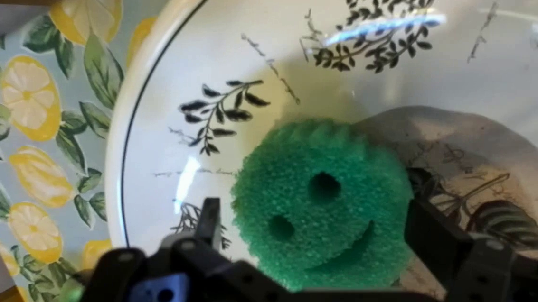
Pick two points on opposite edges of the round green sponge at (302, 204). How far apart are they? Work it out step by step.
Actual size: about 8.8 cm
Opposite edges: (232, 207), (408, 201)
Size in pixels = sqrt((408 - 232)^2 + (207 - 201)^2) = 176 px
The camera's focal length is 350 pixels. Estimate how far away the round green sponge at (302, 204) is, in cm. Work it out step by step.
Distance from the camera = focal length * actual size / size in pixels = 350 * 8.8 / 176 = 17.5 cm
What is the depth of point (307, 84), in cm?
19.1
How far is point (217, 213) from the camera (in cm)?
14.2
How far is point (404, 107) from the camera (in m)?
0.180
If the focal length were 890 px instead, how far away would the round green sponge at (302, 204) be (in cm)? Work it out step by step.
Distance from the camera = focal length * actual size / size in pixels = 890 * 8.8 / 176 = 44.5 cm
